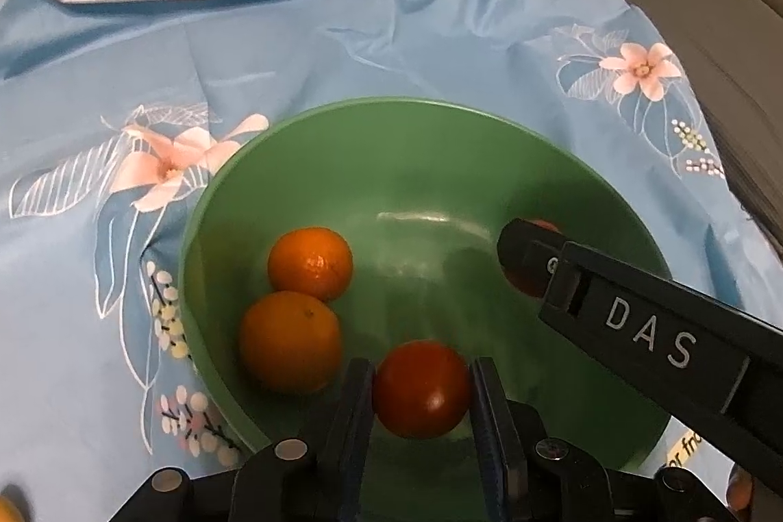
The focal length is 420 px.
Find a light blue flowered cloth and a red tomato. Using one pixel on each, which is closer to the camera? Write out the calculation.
Light blue flowered cloth: pixel (138, 99), depth ~ 26.7 cm
Red tomato: pixel (423, 383), depth ~ 10.5 cm
Comparison: 10.5 < 26.7
Closer to the camera: red tomato
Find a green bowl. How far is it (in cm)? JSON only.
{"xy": [419, 183], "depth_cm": 24.2}
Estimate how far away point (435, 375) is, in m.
0.106
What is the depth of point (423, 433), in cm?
10.6
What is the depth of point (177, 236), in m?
0.180
